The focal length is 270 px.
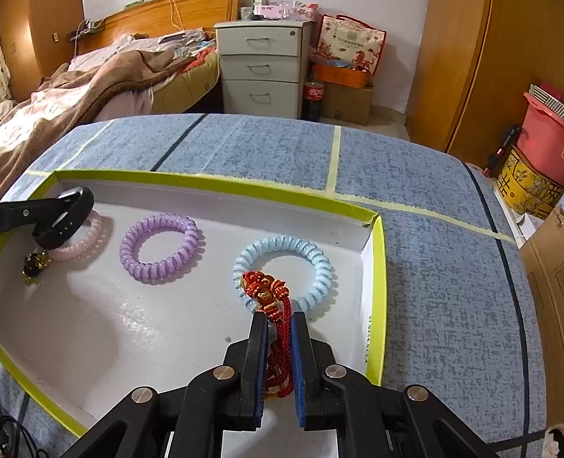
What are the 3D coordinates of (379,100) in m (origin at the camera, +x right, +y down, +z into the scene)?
(0.606, -0.813, 1.442)

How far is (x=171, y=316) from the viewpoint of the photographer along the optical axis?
0.411ft

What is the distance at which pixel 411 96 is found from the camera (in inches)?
50.53

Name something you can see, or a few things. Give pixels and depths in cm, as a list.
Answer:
- purple coil (161, 248): 15.5 cm
- pink coil (95, 228): 16.0 cm
- pale blue coil (282, 267): 14.8 cm

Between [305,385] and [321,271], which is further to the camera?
[321,271]

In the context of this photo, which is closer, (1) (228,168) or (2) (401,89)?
(1) (228,168)

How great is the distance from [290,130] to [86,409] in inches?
10.98

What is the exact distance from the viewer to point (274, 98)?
1169 mm

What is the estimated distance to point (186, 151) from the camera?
9.15 inches

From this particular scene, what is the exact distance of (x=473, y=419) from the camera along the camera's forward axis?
0.279ft

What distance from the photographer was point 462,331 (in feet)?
0.399

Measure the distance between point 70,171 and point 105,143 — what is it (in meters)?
0.108

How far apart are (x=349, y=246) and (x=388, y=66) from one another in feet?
5.229

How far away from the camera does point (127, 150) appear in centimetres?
24.3

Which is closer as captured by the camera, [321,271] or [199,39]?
[321,271]

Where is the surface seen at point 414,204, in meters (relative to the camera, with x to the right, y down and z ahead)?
(0.105, -0.021, 0.191)

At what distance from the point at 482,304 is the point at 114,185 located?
27.6cm

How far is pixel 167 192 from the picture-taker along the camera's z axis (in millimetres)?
164
